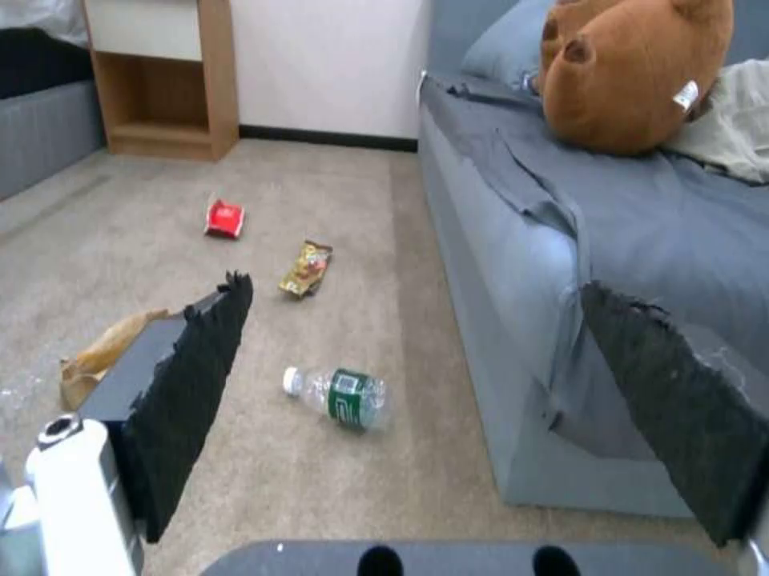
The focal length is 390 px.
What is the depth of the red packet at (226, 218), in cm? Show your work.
Physical size ≈ 9.8 cm
Edges: (205, 215), (243, 222)
Size in pixels = √((243 - 205)² + (222 - 215)²) = 39 px
Distance = focal length × physical size / size in pixels = 390 × 9.8 / 39 = 98.0 cm
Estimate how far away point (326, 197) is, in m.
1.322
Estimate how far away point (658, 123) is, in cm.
60.1
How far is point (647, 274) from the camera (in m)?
0.343
